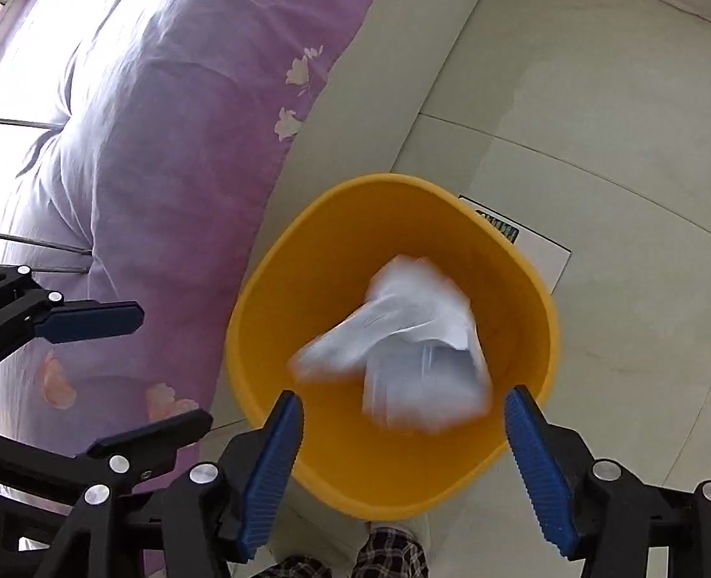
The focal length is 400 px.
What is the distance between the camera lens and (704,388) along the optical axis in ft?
1.404

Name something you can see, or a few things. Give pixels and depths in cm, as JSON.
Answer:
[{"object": "yellow bin", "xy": [274, 335], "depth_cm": 33.2}, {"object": "purple bed cover", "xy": [165, 85], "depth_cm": 22.8}]

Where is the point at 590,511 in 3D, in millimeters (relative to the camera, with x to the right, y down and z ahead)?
(47, 47, 62)

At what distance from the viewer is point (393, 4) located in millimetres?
431

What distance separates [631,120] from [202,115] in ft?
2.146

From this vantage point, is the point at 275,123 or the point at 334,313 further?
the point at 334,313

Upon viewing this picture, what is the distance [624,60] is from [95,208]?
820mm

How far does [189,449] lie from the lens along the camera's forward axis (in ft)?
1.087

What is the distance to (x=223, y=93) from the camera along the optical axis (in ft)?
0.826

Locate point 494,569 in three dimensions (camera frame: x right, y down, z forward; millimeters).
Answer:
(220, 482, 519)

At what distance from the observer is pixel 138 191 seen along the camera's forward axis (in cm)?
24.3

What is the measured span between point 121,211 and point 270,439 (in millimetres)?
225

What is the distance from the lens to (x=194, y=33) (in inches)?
8.73

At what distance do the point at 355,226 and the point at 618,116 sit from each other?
0.543 m

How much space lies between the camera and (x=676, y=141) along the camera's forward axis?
474mm

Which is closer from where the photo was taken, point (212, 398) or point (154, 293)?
point (154, 293)

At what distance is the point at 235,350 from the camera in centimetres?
28.9

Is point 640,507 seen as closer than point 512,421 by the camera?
Yes
